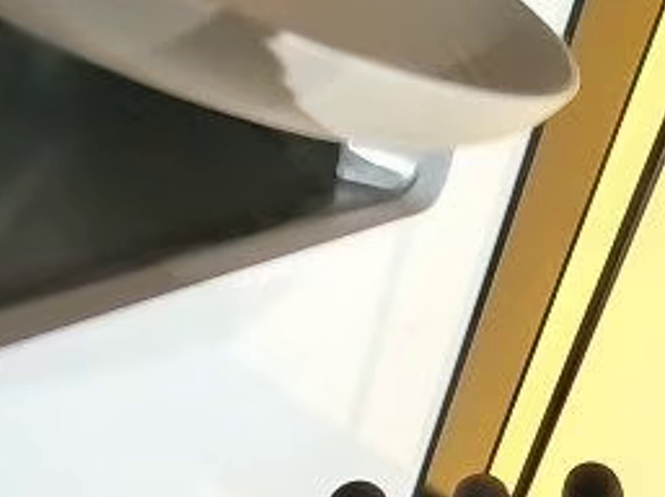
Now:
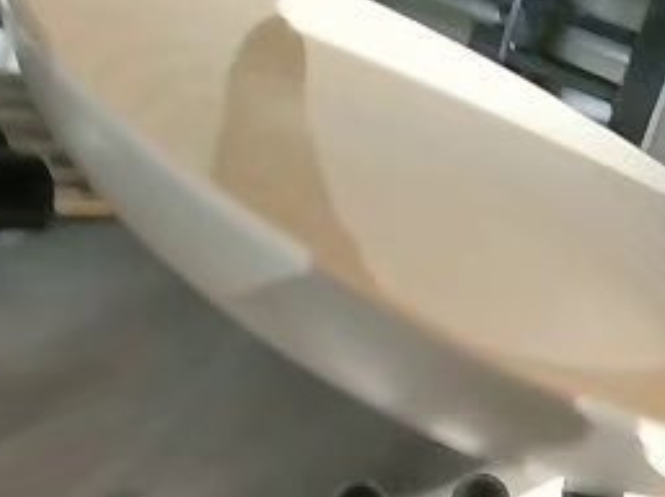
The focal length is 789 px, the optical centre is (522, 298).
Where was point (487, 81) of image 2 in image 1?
out of view
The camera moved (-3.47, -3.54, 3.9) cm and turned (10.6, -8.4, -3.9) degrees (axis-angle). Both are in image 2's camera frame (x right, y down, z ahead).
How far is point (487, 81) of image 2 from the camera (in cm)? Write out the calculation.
Match in image 1: out of view, so can't triangulate
Depth by eye ≈ 27.1 cm
